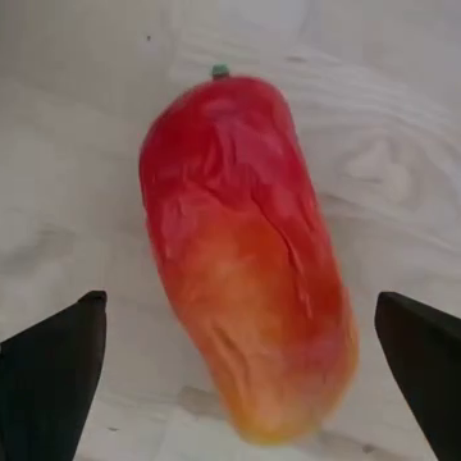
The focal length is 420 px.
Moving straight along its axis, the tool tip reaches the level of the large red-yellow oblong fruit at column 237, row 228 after 0.6 in.
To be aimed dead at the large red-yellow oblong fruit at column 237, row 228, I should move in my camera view up.
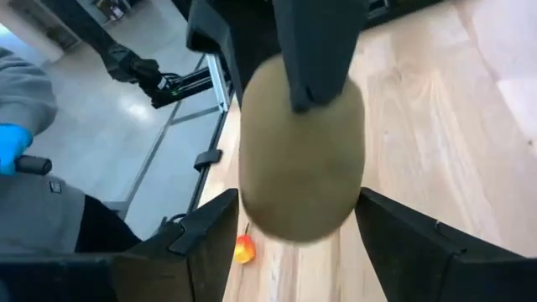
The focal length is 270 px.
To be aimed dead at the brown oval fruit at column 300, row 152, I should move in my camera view up.
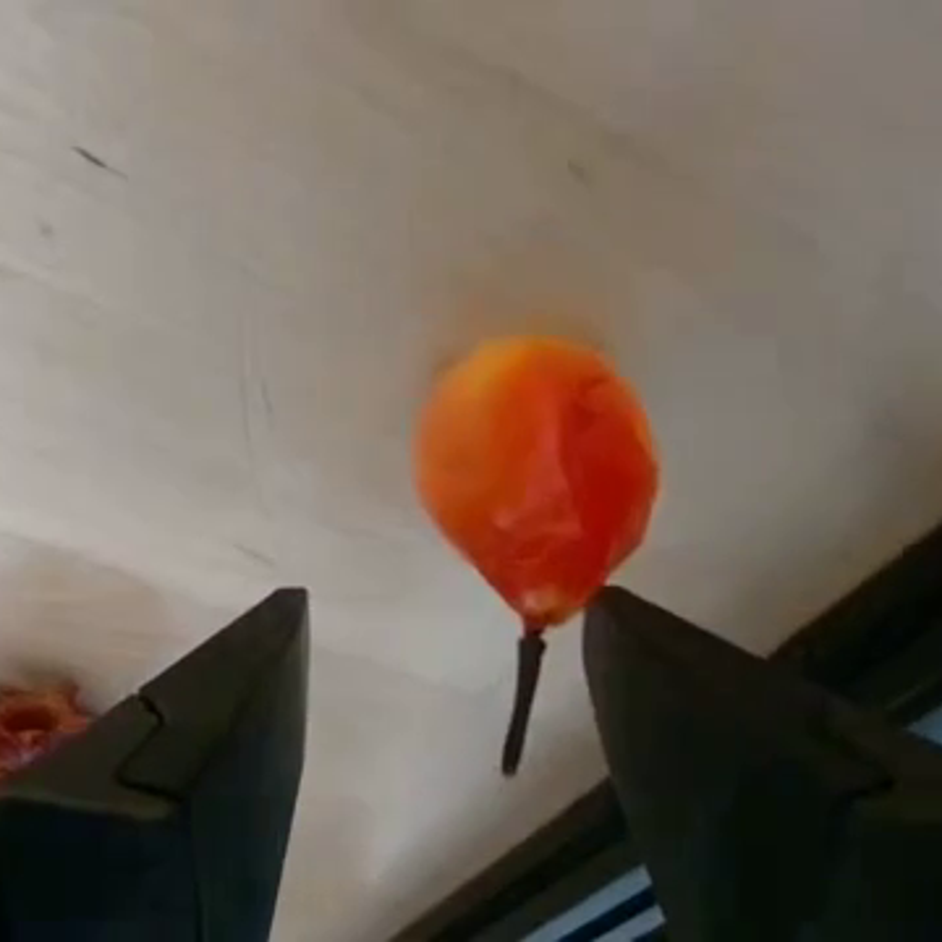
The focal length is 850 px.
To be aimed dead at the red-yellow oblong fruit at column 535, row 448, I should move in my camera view up.
